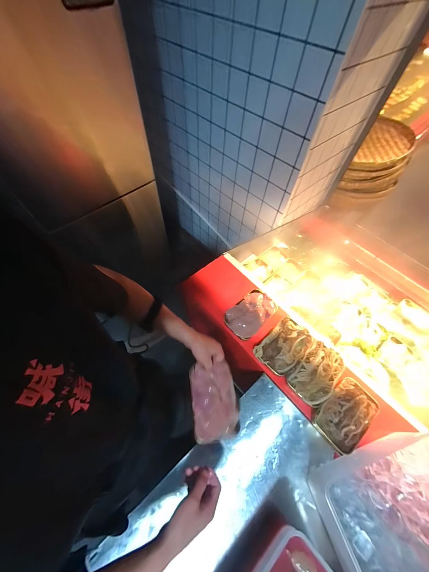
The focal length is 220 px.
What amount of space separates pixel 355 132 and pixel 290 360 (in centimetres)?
105.4

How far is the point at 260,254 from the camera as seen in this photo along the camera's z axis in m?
1.185

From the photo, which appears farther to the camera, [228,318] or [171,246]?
[171,246]

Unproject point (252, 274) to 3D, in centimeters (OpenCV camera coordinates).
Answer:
(16.5, -5.0, 94.8)

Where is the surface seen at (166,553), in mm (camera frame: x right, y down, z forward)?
(-75, 420, 339)

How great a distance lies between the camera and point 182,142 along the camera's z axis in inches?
50.75

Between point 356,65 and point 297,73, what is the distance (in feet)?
0.542

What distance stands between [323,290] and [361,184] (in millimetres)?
859

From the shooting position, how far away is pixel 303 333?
2.200 feet

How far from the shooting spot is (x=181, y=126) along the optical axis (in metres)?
1.246

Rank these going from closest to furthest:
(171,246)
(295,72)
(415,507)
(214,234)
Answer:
(415,507) → (295,72) → (214,234) → (171,246)

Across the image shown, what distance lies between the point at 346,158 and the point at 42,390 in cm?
143.4

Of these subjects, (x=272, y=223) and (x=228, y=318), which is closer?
(x=228, y=318)

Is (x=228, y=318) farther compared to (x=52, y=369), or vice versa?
(x=228, y=318)

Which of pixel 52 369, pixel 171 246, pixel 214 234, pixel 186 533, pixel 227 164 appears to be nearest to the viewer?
pixel 52 369

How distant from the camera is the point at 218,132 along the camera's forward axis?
1053 millimetres

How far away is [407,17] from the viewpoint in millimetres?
657

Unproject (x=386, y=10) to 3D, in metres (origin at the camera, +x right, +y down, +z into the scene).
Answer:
(0.458, -0.736, 0.577)

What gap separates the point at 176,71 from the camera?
1.092 m

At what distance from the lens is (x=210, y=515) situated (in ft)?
1.309

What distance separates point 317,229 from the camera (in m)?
1.435

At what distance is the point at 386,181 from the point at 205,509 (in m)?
1.878

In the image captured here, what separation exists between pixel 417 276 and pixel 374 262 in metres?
0.212
